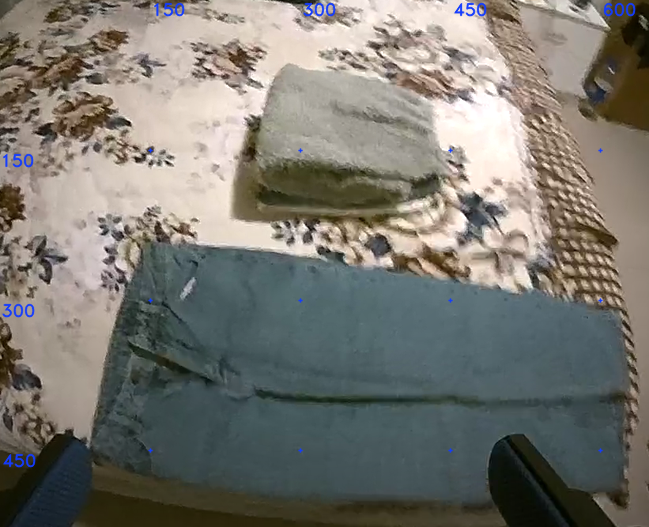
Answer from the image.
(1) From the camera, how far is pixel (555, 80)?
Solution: Around 178.2 cm.
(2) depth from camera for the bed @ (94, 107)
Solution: Approximately 90.5 cm.
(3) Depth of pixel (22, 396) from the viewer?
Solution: About 61.1 cm from the camera.
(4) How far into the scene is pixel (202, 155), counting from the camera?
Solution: Approximately 86.0 cm.
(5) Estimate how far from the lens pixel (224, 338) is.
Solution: Maybe 69.4 cm.
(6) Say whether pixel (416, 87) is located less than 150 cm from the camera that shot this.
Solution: yes
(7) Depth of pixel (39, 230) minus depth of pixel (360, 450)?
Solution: It's 9.9 cm farther away.
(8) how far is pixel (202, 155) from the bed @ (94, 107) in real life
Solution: Around 29.5 cm, point to point.
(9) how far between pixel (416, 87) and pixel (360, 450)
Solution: Estimated: 78.2 cm.
